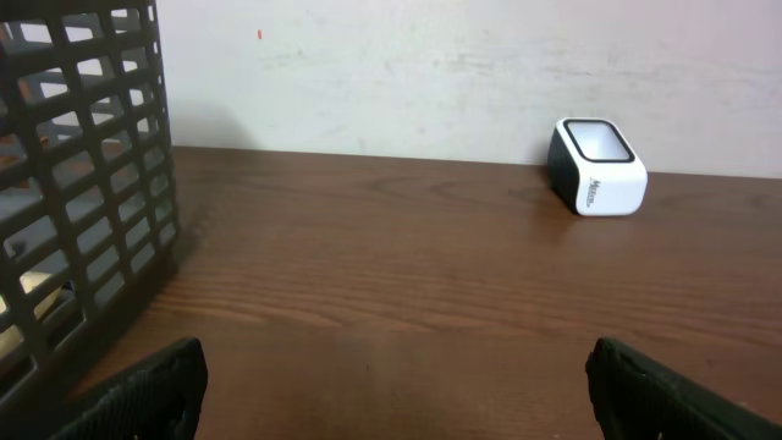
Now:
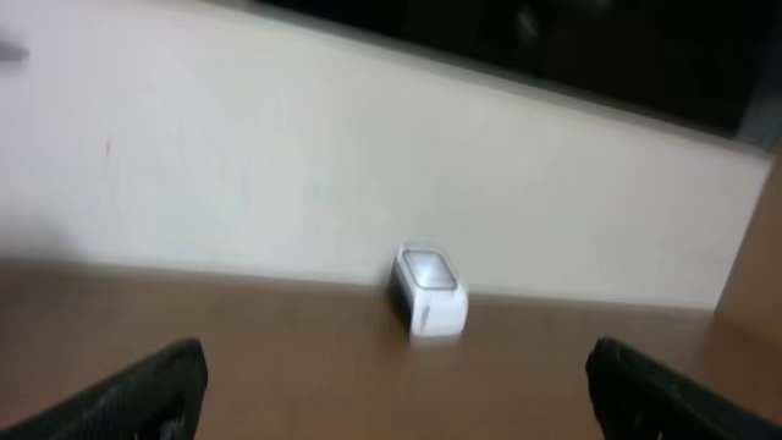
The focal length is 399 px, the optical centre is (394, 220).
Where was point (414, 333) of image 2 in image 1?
[579, 211]
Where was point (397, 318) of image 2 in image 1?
[558, 197]
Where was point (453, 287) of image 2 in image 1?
[629, 159]
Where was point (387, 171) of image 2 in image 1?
[546, 25]
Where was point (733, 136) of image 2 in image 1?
out of view
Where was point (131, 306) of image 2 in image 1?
[297, 184]
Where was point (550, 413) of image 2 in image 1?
[764, 305]
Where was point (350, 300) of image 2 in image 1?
[502, 178]
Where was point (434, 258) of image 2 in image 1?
[603, 128]
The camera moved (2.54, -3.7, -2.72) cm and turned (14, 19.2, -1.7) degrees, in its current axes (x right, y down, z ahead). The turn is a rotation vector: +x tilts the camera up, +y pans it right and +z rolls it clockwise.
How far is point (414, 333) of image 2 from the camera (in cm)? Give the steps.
Match in image 1: (579, 211)
Lens distortion: small
Corrected for the turn = (579, 211) rotated by (-14, -19.2, 1.7) degrees = (434, 310)
Disparity in y = 310 - 333 = -23 px
Pixels from centre = 310 - 220 = 90 px
Depth = (focal length · move down - pixels from centre · move ahead) / disparity = (399 · (-3.7) - 90 · (-2.72)) / (-23) = (-1476.3 - (-244.8)) / (-23) = -1231.5 / (-23) = 53.5 cm
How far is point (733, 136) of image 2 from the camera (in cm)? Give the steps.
Match in image 1: out of view, so can't triangulate
Estimated depth ≈ 85.2 cm
